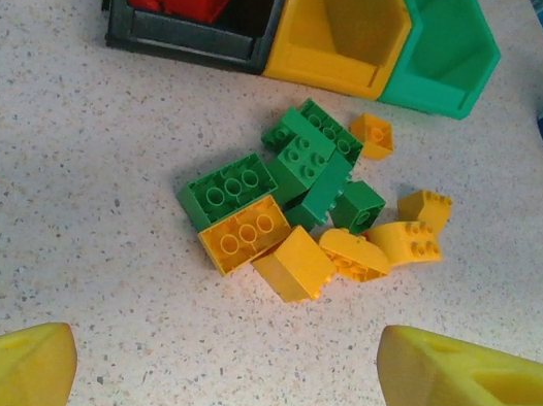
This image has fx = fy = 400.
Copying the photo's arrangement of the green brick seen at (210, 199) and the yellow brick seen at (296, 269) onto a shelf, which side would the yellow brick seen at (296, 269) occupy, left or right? right
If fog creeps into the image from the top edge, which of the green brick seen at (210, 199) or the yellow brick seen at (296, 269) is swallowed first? the green brick
